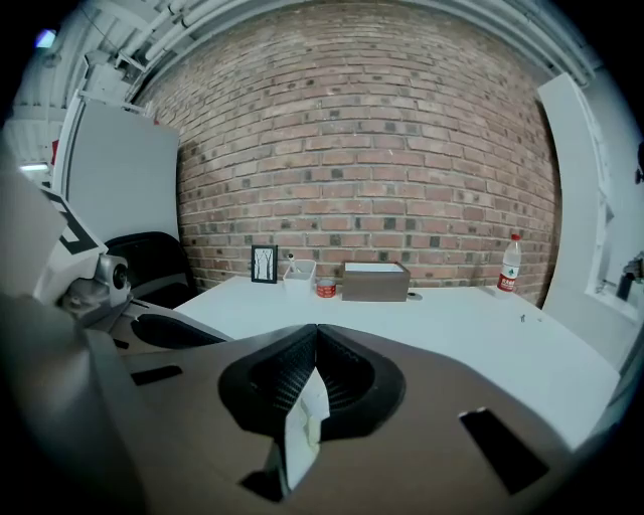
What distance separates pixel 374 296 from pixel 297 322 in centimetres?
23.1

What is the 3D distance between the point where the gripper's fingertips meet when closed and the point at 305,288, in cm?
36.3

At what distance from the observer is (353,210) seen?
50.2 cm

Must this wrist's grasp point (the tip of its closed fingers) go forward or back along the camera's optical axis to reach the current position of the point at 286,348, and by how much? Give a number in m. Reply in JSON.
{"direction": "back", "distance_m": 0.035}

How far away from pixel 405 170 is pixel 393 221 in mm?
183

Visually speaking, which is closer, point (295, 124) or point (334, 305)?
point (334, 305)

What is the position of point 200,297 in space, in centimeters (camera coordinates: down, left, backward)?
(15.6, 42.4, -44.3)

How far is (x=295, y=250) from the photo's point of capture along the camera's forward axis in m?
0.57

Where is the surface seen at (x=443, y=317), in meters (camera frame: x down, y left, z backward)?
(0.170, -0.322, -0.320)

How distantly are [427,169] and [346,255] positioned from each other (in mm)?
424

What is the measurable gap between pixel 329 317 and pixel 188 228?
819 mm

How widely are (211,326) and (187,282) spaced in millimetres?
452

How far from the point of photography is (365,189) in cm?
48.0

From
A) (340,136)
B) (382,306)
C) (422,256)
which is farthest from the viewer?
(422,256)

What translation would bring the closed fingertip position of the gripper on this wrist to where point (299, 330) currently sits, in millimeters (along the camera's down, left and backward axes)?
(0, 8, 10)

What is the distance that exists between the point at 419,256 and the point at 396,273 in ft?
0.56

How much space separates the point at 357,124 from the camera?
0.43m

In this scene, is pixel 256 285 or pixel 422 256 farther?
pixel 256 285

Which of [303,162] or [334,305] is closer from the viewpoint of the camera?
[334,305]

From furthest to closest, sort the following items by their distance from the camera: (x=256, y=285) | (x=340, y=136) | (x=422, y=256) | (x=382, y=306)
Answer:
(x=256, y=285) → (x=422, y=256) → (x=340, y=136) → (x=382, y=306)

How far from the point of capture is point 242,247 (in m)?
0.61

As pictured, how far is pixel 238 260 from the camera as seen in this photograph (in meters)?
0.62

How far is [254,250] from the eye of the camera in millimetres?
581

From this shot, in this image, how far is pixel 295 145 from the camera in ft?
1.58

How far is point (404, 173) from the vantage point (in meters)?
0.45

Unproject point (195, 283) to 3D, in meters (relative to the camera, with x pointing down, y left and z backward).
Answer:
(0.173, 0.714, -0.715)

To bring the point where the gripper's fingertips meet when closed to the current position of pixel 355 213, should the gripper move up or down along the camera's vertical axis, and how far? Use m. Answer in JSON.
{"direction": "up", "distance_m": 0.187}
